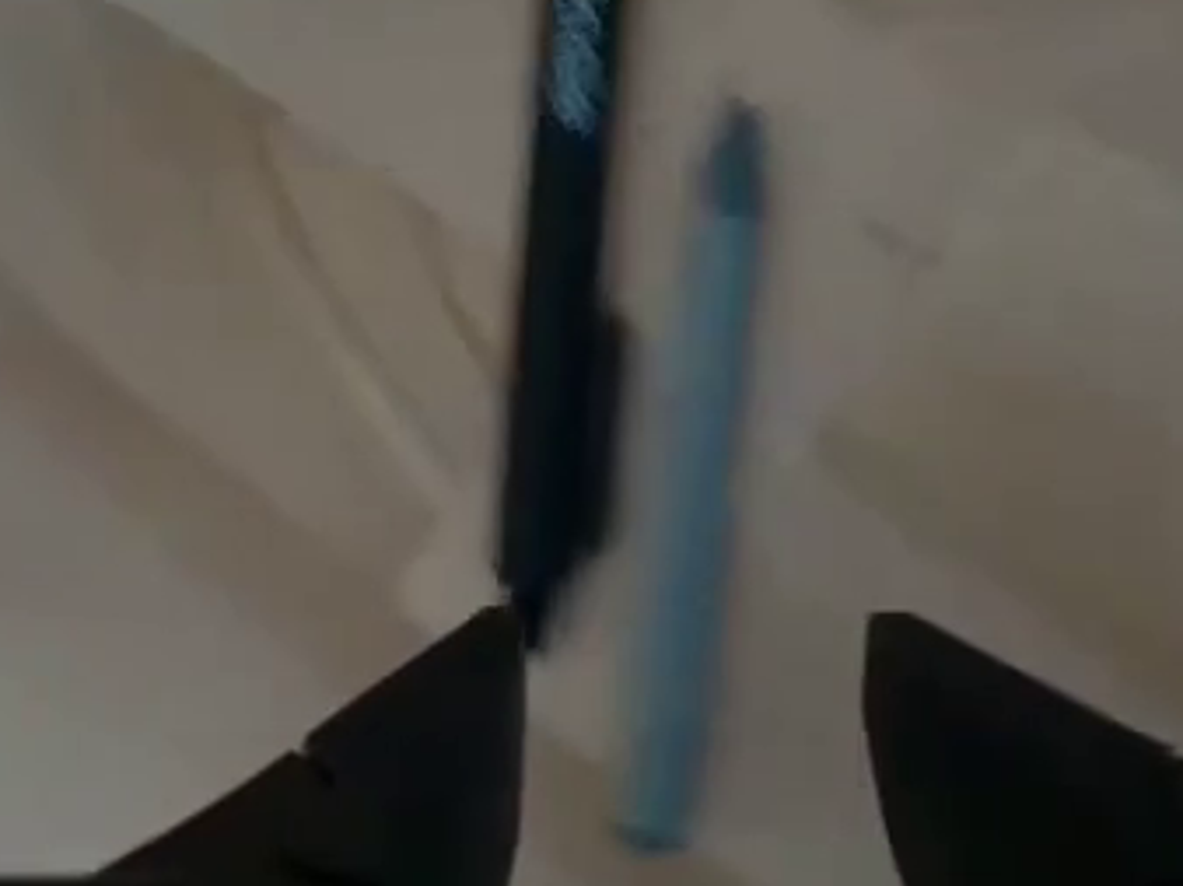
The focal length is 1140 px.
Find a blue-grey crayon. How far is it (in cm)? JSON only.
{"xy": [705, 376], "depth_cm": 14.4}
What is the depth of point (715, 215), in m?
0.14
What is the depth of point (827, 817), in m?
0.14
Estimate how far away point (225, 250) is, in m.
0.17
